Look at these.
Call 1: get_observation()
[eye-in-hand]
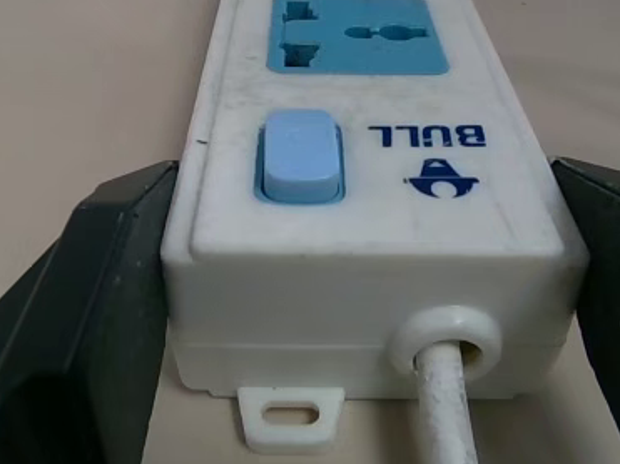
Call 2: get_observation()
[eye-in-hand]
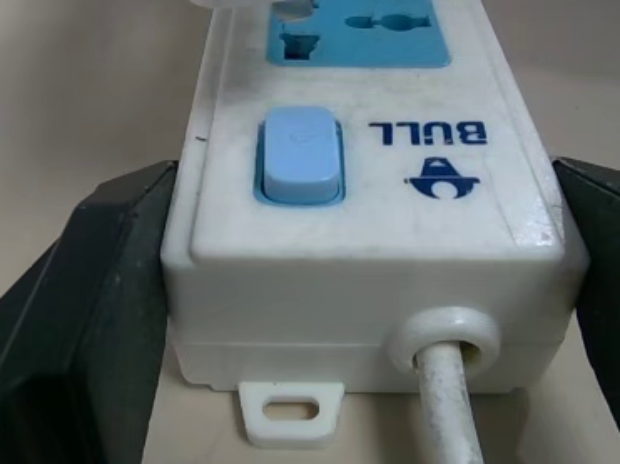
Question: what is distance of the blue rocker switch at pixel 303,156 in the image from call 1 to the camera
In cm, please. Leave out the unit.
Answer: 9.2

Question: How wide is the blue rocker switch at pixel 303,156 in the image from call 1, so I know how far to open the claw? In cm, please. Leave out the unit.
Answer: 1.2

